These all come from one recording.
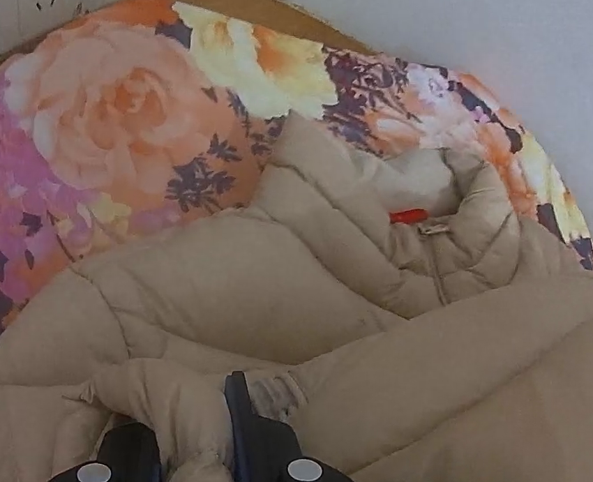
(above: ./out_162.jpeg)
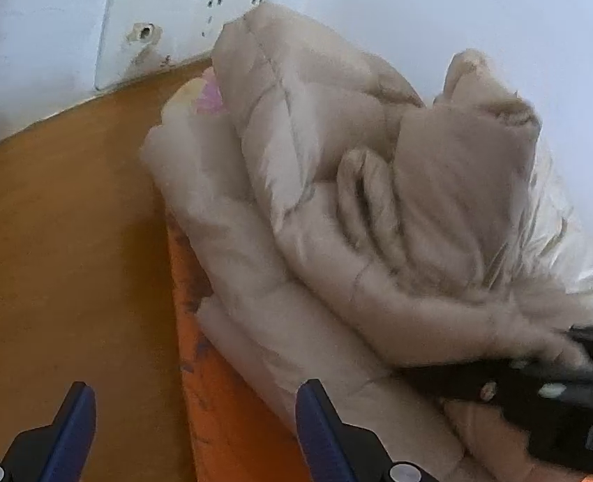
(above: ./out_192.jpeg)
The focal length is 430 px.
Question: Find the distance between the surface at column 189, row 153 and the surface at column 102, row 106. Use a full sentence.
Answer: As the crow flies, the surface at column 189, row 153 to the surface at column 102, row 106 is 158 millimetres.

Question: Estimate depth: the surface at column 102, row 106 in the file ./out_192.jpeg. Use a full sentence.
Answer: The depth of the surface at column 102, row 106 in the file ./out_192.jpeg is 314 millimetres.

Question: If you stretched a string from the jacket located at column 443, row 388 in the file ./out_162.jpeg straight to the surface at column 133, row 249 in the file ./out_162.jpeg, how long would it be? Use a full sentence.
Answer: As the crow flies, the jacket located at column 443, row 388 in the file ./out_162.jpeg to the surface at column 133, row 249 in the file ./out_162.jpeg is 130 millimetres.

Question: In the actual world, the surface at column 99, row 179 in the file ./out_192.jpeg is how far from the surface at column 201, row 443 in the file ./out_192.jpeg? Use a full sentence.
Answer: The distance of the surface at column 99, row 179 in the file ./out_192.jpeg from the surface at column 201, row 443 in the file ./out_192.jpeg is about 186 millimetres.

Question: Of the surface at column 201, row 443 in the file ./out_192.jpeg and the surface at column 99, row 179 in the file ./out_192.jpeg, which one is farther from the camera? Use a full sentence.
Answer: Ranking the surface at column 99, row 179 in the file ./out_192.jpeg and the surface at column 201, row 443 in the file ./out_192.jpeg by depth, the farther comes out as the surface at column 99, row 179 in the file ./out_192.jpeg.

